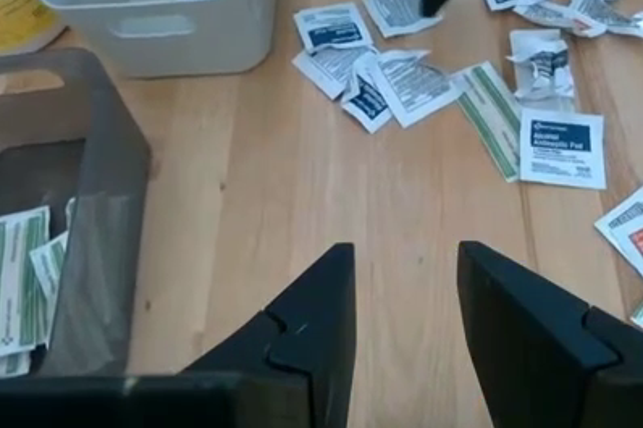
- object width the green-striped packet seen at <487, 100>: 30 mm
